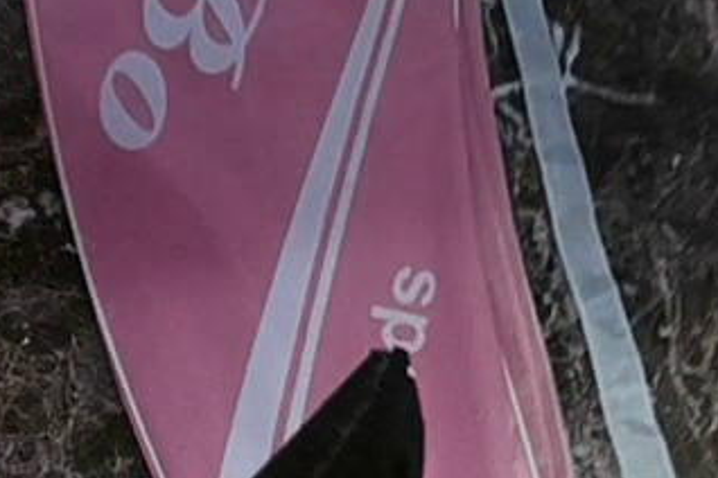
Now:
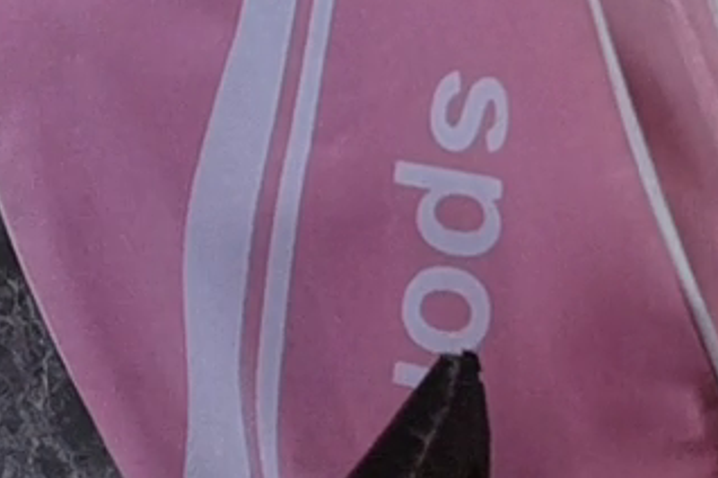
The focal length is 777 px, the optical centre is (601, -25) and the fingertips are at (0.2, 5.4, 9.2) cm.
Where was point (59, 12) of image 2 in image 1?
[168, 197]
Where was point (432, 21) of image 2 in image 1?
[397, 240]
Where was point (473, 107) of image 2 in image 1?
[416, 283]
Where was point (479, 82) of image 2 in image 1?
[421, 272]
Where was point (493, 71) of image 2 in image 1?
[428, 268]
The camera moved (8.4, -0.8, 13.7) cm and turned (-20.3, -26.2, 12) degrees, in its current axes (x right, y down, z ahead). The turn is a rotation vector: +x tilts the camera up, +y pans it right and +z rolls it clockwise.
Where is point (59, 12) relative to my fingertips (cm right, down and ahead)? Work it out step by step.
Match in image 1: (168, 197)
Lens distortion: large, but it mostly cancels out here
Corrected for the turn = (168, 197) rotated by (20.3, 26.2, -12) degrees = (590, -58)
Disparity in x = 590 - 59 = 531 px
Pixels from centre = 590 - 601 = -11 px
Depth = (focal length · move right - pixels from centre · move ahead) / disparity = (777 · 8.4 - (-11) · 13.7) / 531 = (6526.8 - (-150.7)) / 531 = 6677.5 / 531 = 12.6 cm
Right of the camera ≈ -10.6 cm
Down from the camera ≈ 0.7 cm
From the fingertips = (right, down, depth) - fingertips = (-10.6, 0.7, 12.6) - (0.2, 5.4, 9.2) = (-10.8, -4.7, 3.4) cm
Would closing now pinch that exact spot? no
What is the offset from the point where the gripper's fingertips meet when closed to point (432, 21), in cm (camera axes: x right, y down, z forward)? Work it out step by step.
Match in image 1: (397, 240)
Lens distortion: large, but it mostly cancels out here
Corrected for the turn = (397, 240) rotated by (20.3, 26.2, -12) degrees = (789, -51)
Disparity in x = 789 - 432 = 357 px
Pixels from centre = 789 - 601 = 188 px
Depth = (focal length · move right - pixels from centre · move ahead) / disparity = (777 · 8.4 - 188 · 13.7) / 357 = (6526.8 - 2575.6) / 357 = 3951.2 / 357 = 11.1 cm
Right of the camera = (x - centre x) · depth / focal length = (432 - 601) · 11.1 / 777 = -2.4 cm
Down from the camera = (y - centre y) · depth / focal length = (21 - (-25)) · 11.1 / 777 = 0.7 cm
From the fingertips = (right, down, depth) - fingertips = (-2.4, 0.7, 11.1) - (0.2, 5.4, 9.2) = (-2.6, -4.7, 1.9) cm
Would closing now pinch that exact spot? no
